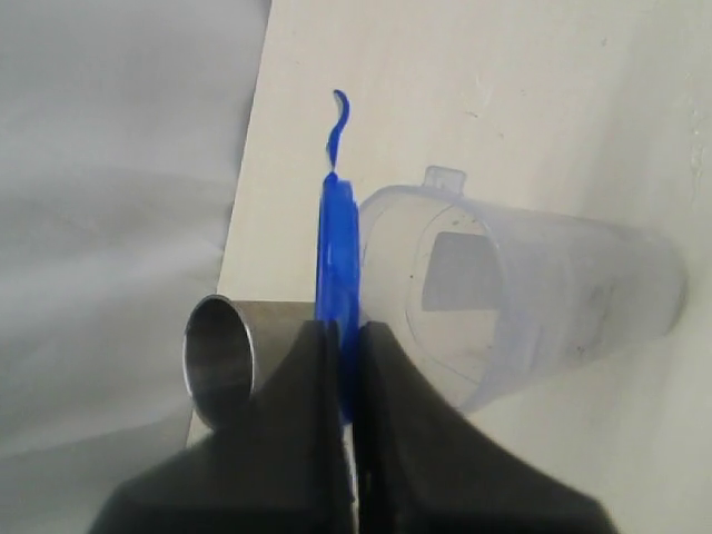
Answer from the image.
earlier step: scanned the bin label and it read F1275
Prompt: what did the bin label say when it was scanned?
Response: it said F1275

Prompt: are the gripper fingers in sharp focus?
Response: no, the dark fingers at the bottom look blurry.

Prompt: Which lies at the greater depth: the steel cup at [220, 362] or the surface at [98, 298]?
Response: The surface at [98, 298]

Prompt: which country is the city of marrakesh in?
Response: marrakesh is in morocco.

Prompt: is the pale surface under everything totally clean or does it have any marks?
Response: it has a few small specks and faint scuffs on it.

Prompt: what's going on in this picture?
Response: a dark gripper is holding a thin blue object with a curly end, near a clear plastic container and a metal cup lying on a pale surface.

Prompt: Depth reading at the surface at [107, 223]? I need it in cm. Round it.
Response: Roughly 50 centimetres

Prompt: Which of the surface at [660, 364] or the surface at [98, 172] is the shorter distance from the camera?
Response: The surface at [660, 364]

